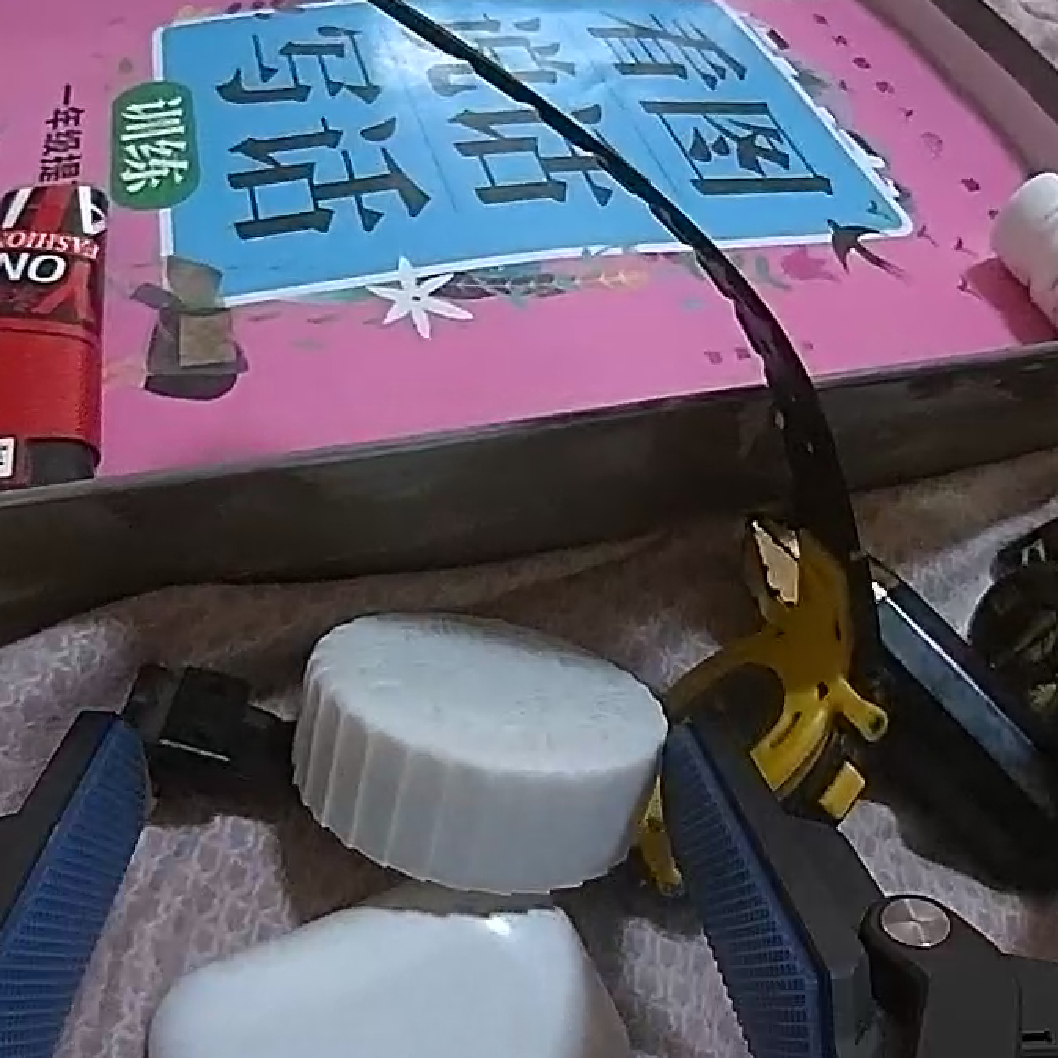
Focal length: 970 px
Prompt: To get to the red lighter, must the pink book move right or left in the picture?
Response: left

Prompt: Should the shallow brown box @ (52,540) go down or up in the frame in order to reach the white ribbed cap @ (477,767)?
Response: down

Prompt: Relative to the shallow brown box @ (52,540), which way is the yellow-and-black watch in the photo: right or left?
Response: right

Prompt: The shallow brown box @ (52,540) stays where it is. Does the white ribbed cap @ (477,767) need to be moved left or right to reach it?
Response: left

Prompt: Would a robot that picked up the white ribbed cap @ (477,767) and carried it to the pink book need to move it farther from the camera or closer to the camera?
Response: farther

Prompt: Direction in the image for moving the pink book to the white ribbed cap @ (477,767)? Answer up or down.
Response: down

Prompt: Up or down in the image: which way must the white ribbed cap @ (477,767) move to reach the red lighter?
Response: up

